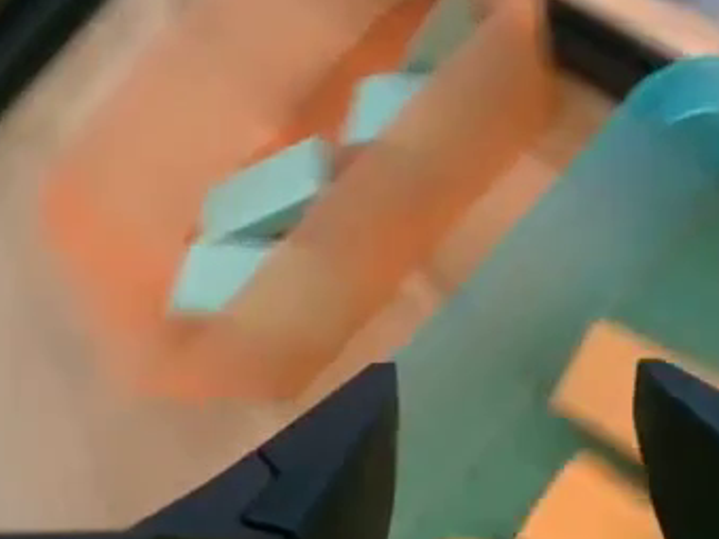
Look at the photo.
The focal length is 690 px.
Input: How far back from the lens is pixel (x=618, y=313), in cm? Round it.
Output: 22cm.
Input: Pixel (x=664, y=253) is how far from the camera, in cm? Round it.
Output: 22cm.
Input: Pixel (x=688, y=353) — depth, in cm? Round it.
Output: 20cm.
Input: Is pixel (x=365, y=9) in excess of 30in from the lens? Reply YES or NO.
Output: NO.
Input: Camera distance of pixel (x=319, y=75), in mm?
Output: 336mm.
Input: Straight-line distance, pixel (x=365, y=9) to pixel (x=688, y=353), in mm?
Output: 218mm.
